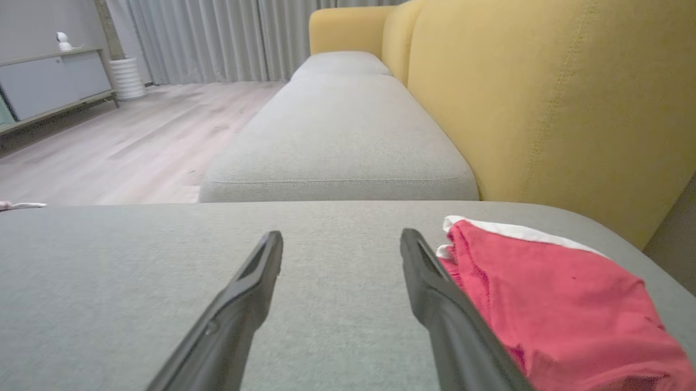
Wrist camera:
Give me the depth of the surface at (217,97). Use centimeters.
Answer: Roughly 280.3 centimeters from the viewpoint.
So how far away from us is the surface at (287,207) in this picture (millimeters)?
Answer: Somewhere near 392 millimeters.
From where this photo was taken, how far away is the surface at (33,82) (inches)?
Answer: It's about 70.5 inches away.
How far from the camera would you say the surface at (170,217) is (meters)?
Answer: That's 0.367 meters.
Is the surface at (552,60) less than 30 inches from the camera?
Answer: yep
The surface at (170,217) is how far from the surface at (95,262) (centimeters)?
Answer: roughly 10.0 centimeters
